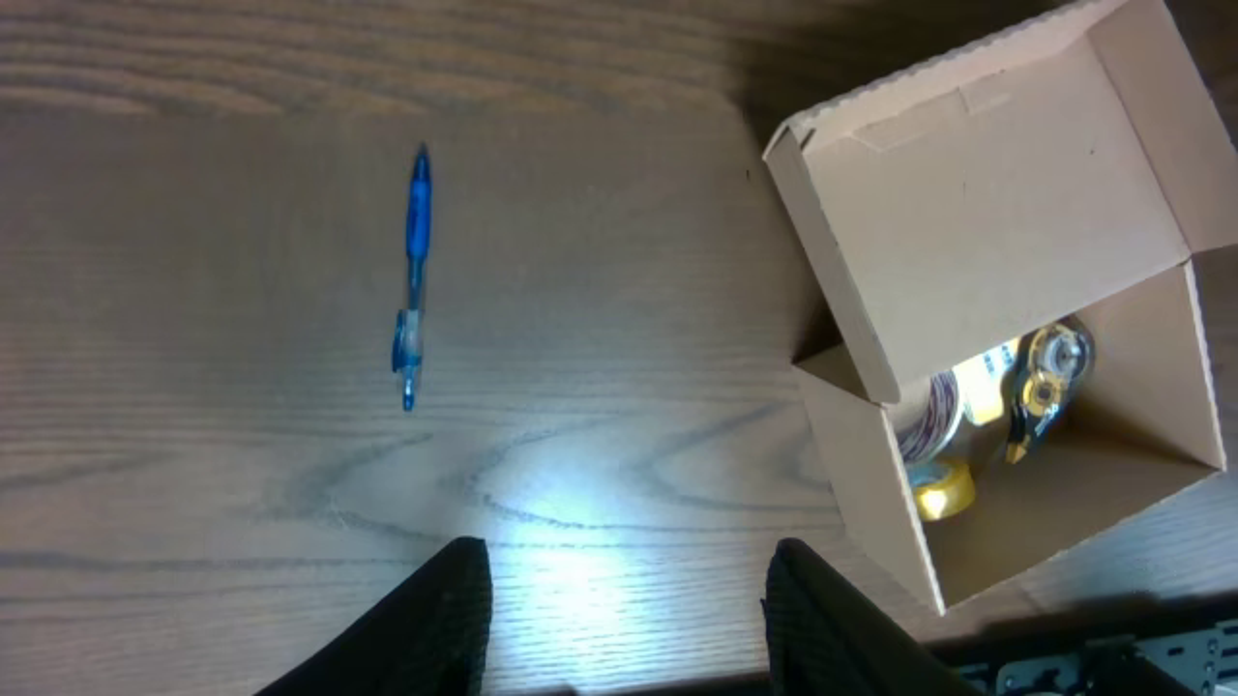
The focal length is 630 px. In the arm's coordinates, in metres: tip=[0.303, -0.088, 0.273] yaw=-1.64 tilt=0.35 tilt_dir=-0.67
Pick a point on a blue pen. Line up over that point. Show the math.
Blue pen: pixel (407, 347)
Spot straight below the gripper: (523, 328)
Error right in the image ≈ -0.065 m
Error up in the image ≈ -0.008 m
Image right, in the arm's axes = (cos(yaw), sin(yaw)) = (cos(-1.64), sin(-1.64)) = (-0.069, -0.998)
Image up, in the arm's axes = (-sin(yaw), cos(yaw)) = (0.998, -0.069)
Move = error right × image right + error up × image up = -0.065 × (-0.069, -0.998) + (-0.008) × (0.998, -0.069) = (-0.003, 0.065) m
New position = tip + move = (0.303, -0.088) + (-0.003, 0.065) = (0.300, -0.023) m
Length of the move = √((-0.003)² + 0.065²) = 0.065 m
Lined up to begin with (within 0.02 m)? 0.065 ≥ 0.02, so no
